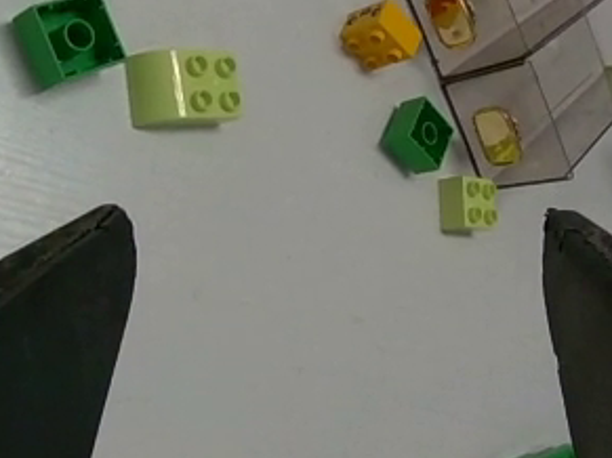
**Question:** Which side of the image has the yellow-green lego seen at x=177, y=85 in it, left or right?
1) left
2) right
**Answer:** 1)

**Question:** Reading the image from right to left, which do you come to first, the yellow-green lego seen at x=177, y=85 or the dark green lego seen at x=70, y=40?
1) the yellow-green lego
2) the dark green lego
**Answer:** 1)

